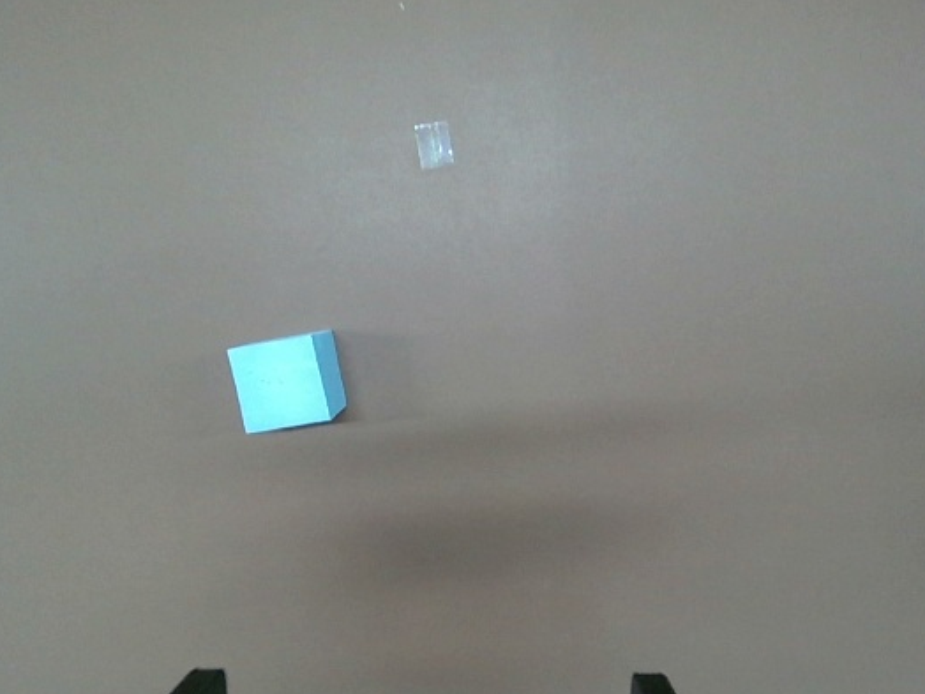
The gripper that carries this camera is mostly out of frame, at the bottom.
The hand-frame displacement from the fingertips to the blue block @ (286, 377) is 11.7 cm left, 7.0 cm up and 30.3 cm forward.
